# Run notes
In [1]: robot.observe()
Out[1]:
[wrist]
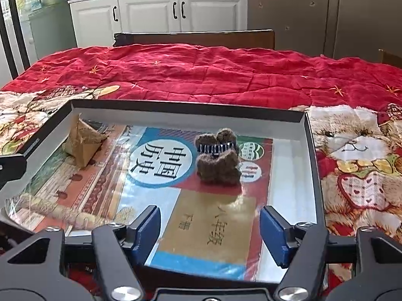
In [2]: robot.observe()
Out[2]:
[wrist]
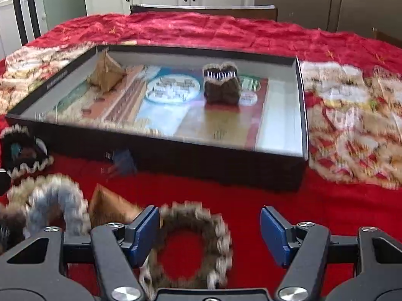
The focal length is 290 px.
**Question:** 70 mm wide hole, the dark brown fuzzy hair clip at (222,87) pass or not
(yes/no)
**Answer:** yes

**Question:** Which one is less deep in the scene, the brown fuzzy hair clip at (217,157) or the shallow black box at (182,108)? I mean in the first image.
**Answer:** The brown fuzzy hair clip is closest.

